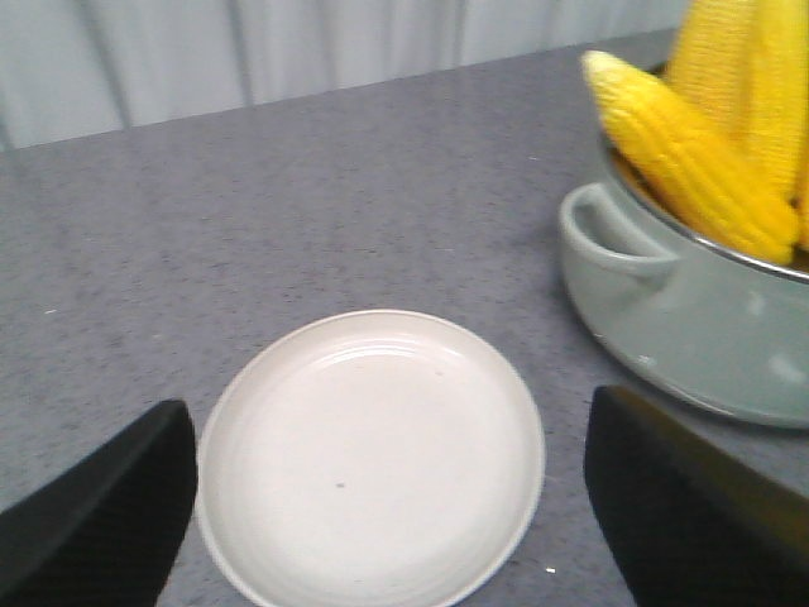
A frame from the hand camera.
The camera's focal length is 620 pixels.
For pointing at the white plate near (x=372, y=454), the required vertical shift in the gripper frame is down.
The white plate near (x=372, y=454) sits 270mm from the gripper's fingertips.
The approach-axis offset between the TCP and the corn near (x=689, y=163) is 245mm.
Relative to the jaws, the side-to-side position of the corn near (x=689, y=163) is 171mm right.
